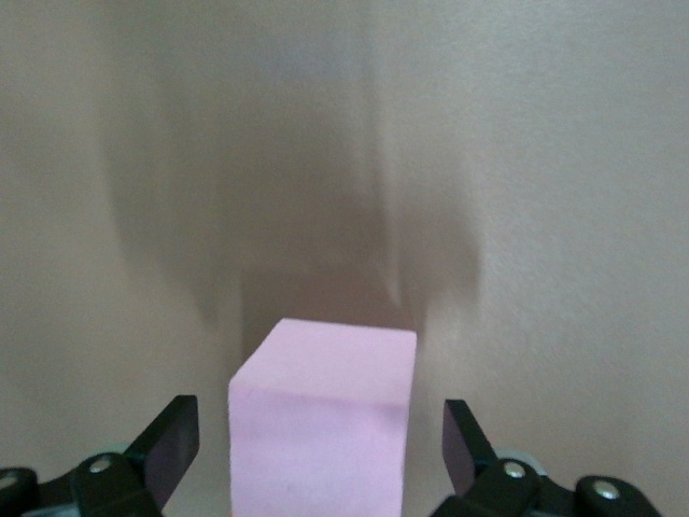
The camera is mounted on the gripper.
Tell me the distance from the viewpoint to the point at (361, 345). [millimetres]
From the viewpoint of this photo, the point at (361, 345) is 168 millimetres away.

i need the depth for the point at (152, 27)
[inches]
The estimated depth of the point at (152, 27) from the camera is 6.7 inches.

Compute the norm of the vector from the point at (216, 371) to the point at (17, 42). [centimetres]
The distance from the point at (216, 371) to the point at (17, 42) is 17.0 centimetres.

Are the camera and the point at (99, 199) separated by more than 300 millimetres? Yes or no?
No.

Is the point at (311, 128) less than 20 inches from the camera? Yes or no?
Yes.

